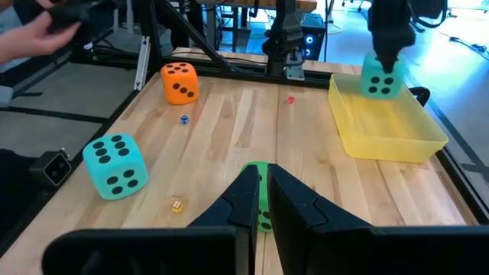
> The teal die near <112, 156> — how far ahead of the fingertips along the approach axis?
Around 0.252 m forward.
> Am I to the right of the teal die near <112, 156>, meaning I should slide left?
Yep.
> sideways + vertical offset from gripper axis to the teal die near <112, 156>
Move 0.213 m left and 0.110 m down.
